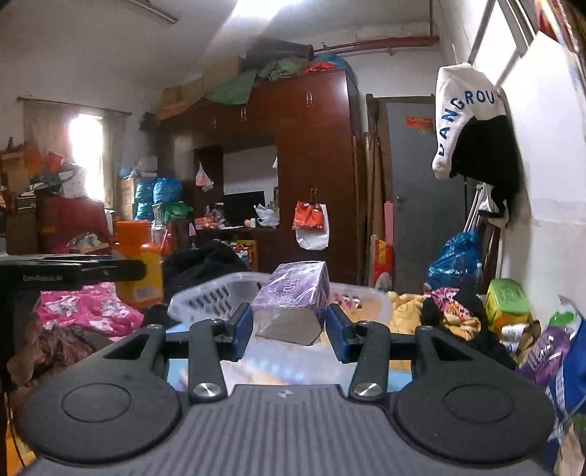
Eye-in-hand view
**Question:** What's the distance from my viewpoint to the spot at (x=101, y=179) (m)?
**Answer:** 2.95

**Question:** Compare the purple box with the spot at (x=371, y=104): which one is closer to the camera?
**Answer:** purple box

